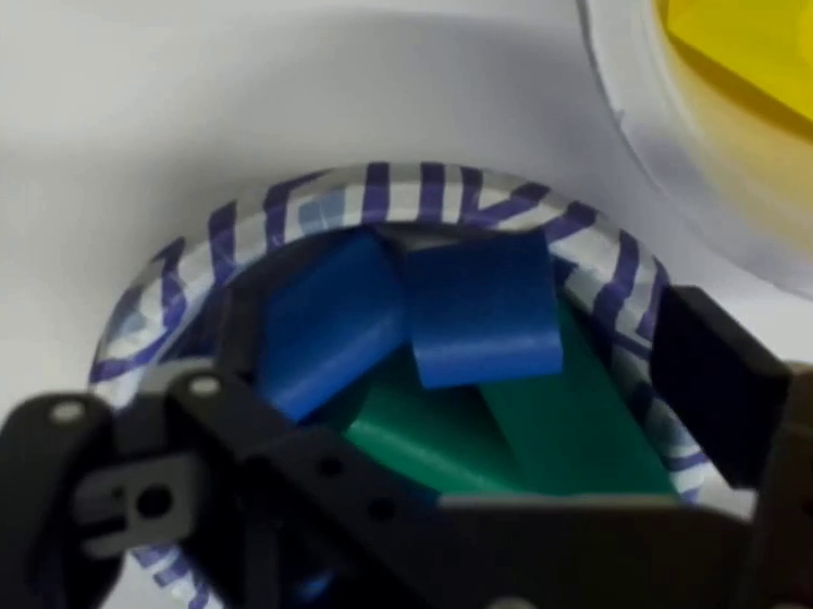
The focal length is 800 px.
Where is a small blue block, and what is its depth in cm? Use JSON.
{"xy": [480, 285], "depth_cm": 16.1}
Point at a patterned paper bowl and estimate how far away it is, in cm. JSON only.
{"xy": [441, 196], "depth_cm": 15.4}
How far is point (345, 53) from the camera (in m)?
0.184
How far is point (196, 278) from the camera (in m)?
0.165
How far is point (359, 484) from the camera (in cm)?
9.0
